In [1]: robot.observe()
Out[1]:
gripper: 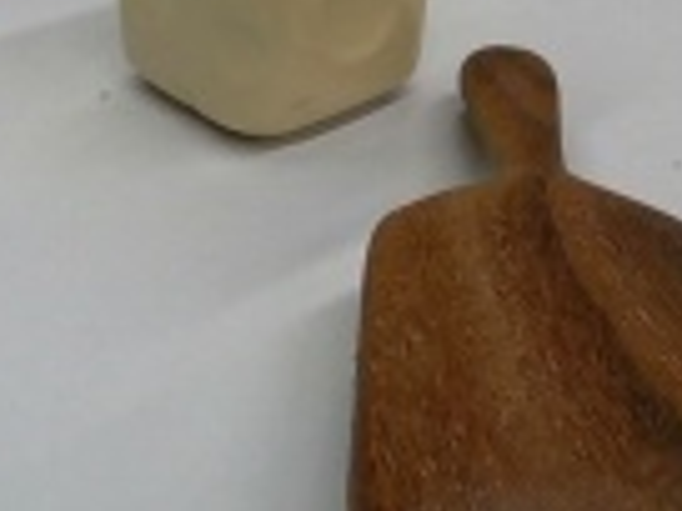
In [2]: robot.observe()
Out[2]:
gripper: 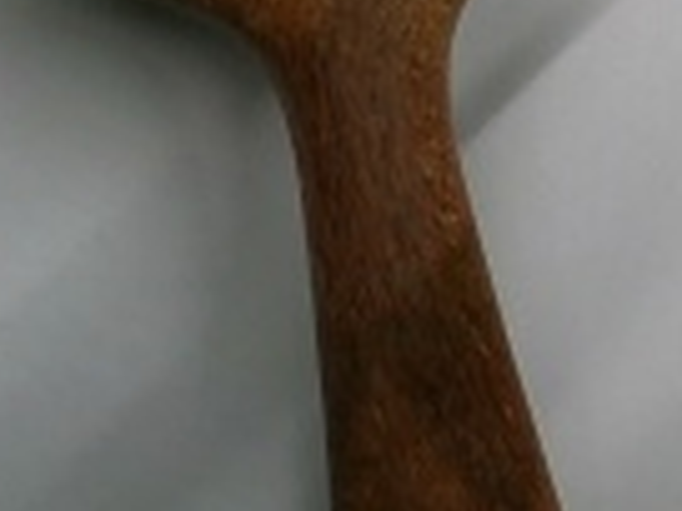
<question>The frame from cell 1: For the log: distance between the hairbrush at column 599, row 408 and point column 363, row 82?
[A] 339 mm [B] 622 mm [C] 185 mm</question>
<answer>[C] 185 mm</answer>
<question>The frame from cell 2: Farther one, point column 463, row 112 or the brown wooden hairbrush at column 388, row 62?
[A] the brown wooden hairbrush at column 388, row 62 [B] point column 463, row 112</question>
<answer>[B] point column 463, row 112</answer>
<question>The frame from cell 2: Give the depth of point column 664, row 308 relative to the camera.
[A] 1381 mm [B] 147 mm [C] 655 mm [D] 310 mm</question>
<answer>[B] 147 mm</answer>
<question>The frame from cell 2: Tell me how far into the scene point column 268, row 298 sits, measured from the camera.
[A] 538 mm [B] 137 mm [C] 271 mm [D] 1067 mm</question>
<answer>[B] 137 mm</answer>
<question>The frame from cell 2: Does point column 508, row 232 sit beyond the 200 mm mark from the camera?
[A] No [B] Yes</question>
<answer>[A] No</answer>
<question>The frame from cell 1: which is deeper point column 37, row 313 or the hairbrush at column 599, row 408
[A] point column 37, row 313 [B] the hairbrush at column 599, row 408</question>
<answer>[A] point column 37, row 313</answer>
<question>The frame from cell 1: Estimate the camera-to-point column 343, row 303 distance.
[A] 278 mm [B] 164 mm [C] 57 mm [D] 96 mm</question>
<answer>[A] 278 mm</answer>
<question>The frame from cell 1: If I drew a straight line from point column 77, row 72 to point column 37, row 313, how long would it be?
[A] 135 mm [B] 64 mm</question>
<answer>[A] 135 mm</answer>
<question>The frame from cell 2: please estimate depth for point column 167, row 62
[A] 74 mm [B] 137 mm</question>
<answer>[B] 137 mm</answer>
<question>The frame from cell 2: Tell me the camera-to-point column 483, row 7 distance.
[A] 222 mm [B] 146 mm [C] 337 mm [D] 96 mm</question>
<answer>[B] 146 mm</answer>
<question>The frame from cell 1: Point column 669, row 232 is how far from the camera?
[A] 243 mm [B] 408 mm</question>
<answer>[A] 243 mm</answer>
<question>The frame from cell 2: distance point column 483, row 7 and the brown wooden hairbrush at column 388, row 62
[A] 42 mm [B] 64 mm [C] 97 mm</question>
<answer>[A] 42 mm</answer>
